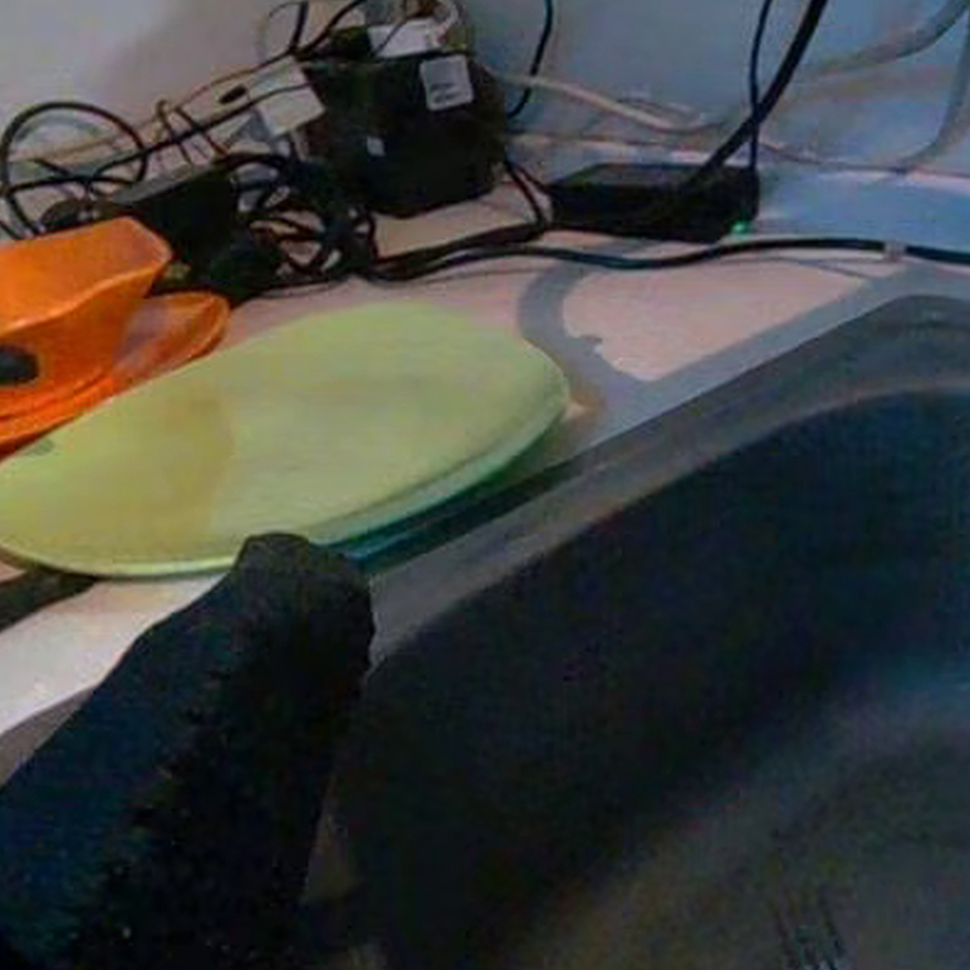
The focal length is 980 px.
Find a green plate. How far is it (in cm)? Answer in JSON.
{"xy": [341, 422], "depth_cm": 43.9}
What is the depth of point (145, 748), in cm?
6.5
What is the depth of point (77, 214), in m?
0.68
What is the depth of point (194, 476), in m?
0.41
